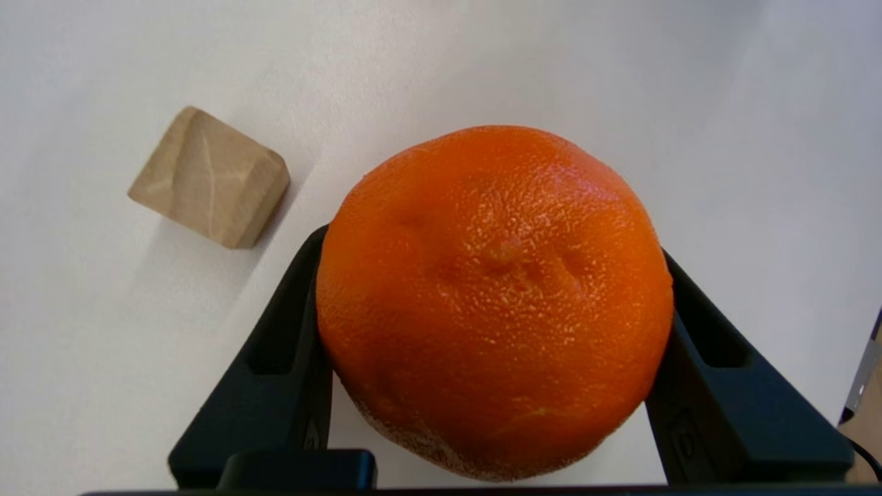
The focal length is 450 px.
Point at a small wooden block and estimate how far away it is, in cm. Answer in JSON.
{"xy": [209, 178], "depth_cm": 9.9}
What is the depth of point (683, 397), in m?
0.078
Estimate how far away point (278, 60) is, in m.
0.127
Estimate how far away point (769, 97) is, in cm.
17.6
